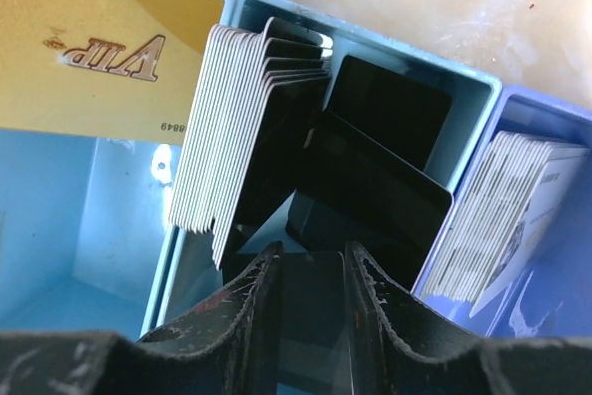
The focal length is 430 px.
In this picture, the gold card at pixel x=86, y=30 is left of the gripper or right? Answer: Left
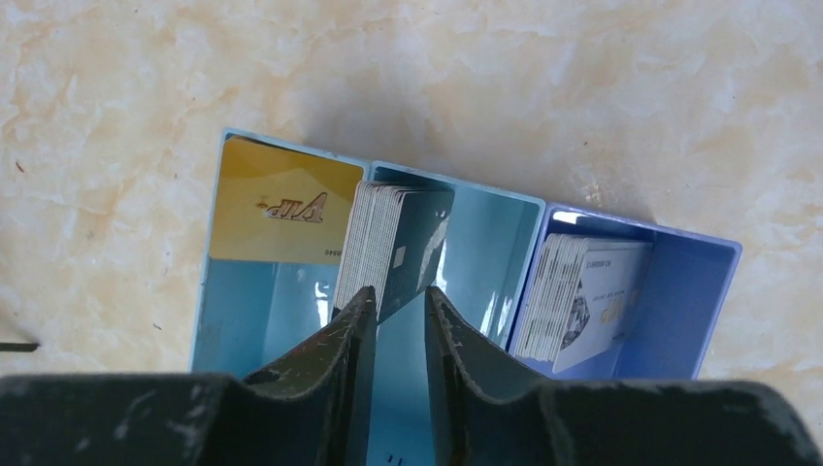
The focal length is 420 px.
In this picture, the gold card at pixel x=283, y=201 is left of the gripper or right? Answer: Left
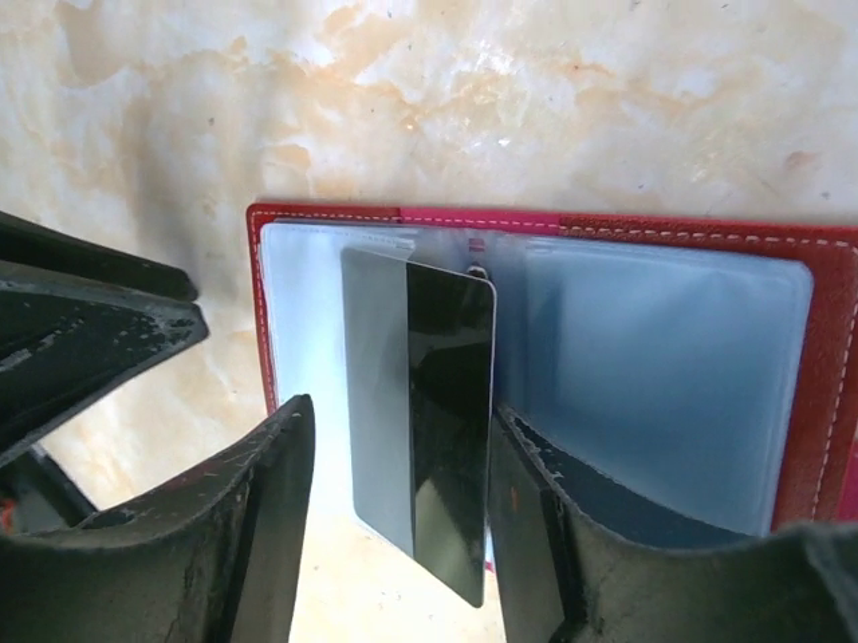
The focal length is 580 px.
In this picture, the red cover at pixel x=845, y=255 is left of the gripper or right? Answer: Right
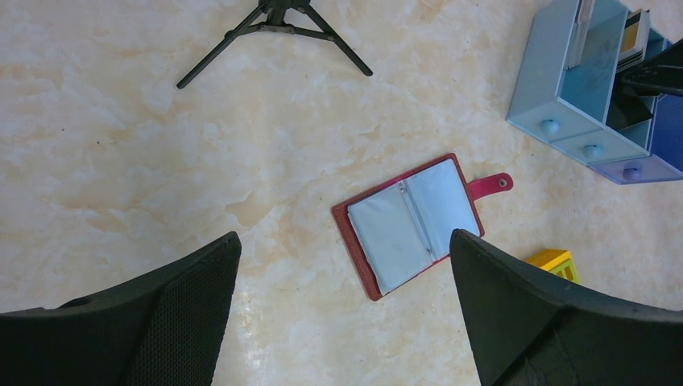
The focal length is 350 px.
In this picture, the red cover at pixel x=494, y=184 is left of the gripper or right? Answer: Right
